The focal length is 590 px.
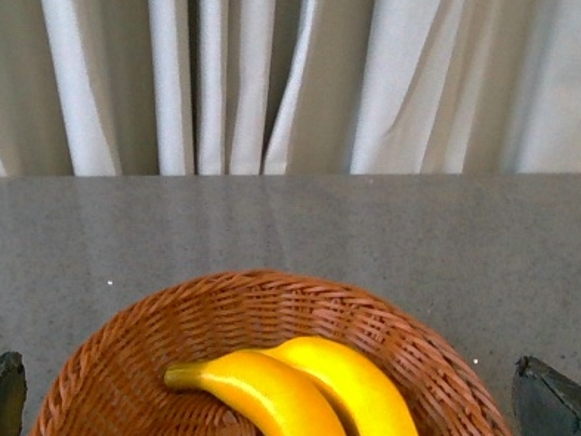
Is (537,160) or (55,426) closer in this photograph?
(55,426)

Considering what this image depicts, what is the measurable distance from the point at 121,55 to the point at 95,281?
25.9 centimetres

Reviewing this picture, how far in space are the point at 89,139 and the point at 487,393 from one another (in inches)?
19.11

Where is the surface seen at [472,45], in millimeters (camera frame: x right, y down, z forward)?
(177, -170, 608)

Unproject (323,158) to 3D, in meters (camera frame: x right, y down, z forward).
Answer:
(0.036, -0.067, 0.685)

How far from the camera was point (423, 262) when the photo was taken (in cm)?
54.0

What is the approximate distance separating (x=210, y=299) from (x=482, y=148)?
1.400 ft

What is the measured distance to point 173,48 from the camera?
0.581 metres

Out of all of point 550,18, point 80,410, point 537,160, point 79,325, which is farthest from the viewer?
point 537,160

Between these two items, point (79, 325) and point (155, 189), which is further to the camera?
point (155, 189)

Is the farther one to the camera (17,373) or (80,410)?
(80,410)

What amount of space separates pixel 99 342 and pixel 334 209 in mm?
331

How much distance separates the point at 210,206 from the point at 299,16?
8.15 inches

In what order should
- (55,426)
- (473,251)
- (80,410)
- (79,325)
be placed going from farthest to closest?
(473,251), (79,325), (80,410), (55,426)

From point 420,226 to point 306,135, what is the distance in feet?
0.529

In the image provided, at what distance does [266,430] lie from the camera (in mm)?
317

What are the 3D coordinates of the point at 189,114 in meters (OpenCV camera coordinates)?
(-0.109, -0.111, 0.630)

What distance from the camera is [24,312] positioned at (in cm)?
45.3

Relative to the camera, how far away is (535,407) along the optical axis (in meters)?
0.097

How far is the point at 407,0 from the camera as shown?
1.834 feet

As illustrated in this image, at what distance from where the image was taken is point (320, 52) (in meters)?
0.605

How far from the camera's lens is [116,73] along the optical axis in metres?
0.623

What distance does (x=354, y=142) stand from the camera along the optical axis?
67.1cm
